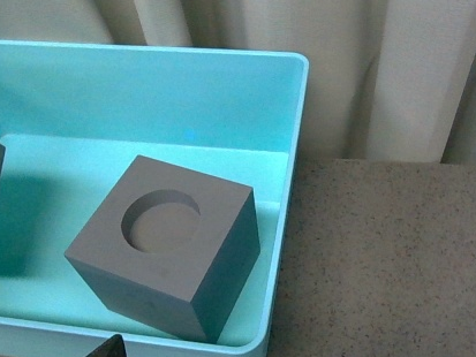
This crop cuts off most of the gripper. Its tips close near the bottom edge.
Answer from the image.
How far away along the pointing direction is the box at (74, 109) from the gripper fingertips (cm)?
34.8 cm
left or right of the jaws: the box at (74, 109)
left
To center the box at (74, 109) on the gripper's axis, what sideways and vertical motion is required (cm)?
left: 18.7 cm, down: 3.2 cm
